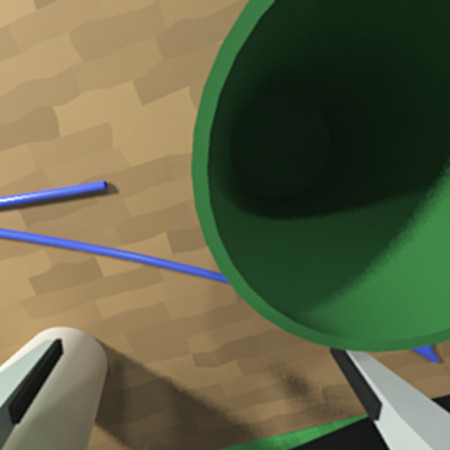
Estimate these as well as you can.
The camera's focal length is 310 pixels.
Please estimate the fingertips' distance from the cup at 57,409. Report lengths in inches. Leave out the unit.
3.1

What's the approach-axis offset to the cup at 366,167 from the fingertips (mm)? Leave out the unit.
31

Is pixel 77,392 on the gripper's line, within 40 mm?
no

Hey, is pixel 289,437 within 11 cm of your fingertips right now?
no

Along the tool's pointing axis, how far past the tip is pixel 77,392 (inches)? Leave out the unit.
1.1

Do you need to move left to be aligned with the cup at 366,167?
no

